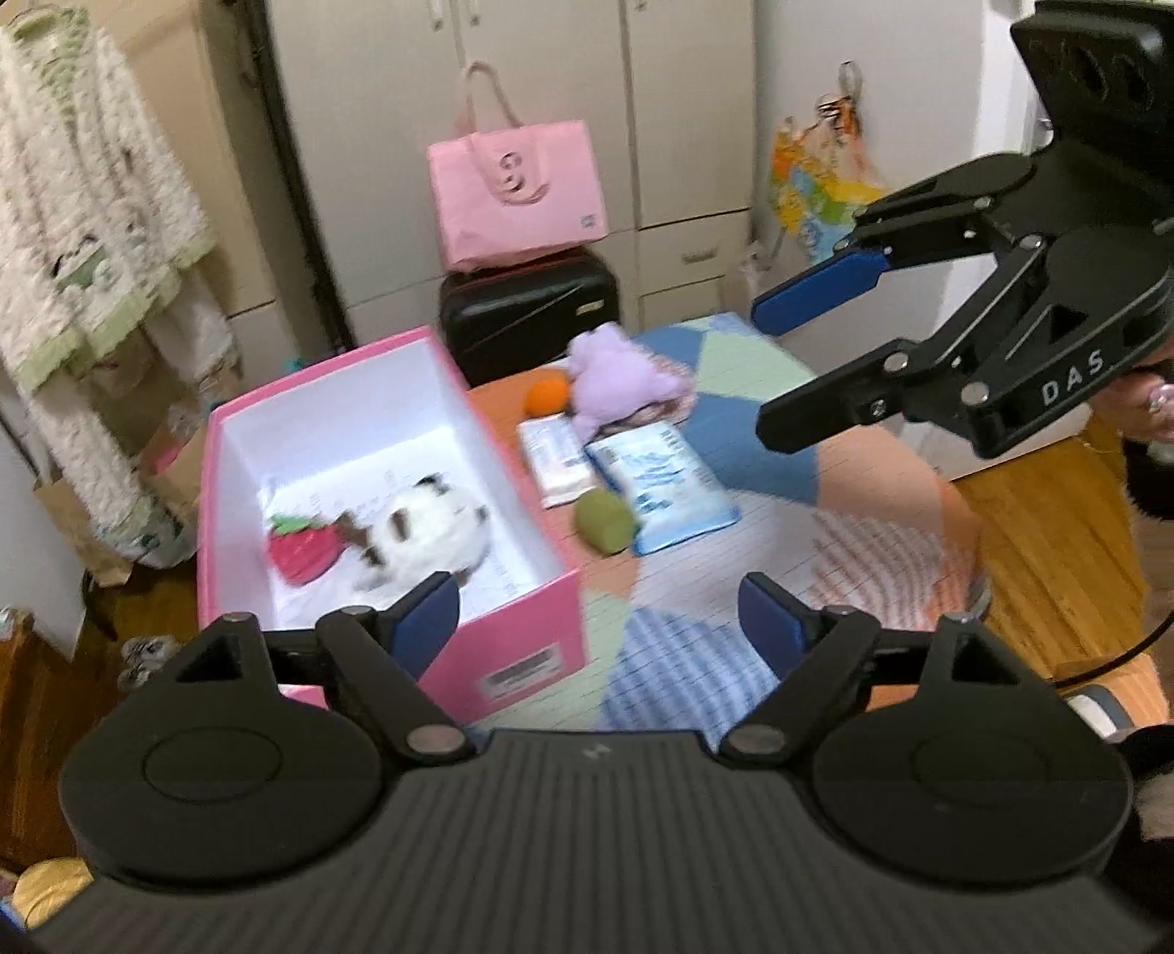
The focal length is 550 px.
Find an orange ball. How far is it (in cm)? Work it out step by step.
Position in the image: (547, 395)
Edge pixels: (525, 400), (569, 391)
Apparent size = √((569 − 525)² + (400 − 391)²) = 45 px
Actual size ≈ 4.1 cm
Depth = focal length × actual size / apparent size = 550 × 4.1 / 45 = 50.1 cm
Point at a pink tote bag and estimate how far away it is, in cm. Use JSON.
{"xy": [518, 200], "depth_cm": 95.1}
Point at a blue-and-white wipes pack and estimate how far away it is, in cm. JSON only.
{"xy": [665, 485], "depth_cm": 41.2}
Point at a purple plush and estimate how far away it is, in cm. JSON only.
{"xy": [615, 371], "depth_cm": 46.5}
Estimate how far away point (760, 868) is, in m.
0.037
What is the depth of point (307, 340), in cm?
121.5
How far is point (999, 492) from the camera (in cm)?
119.3
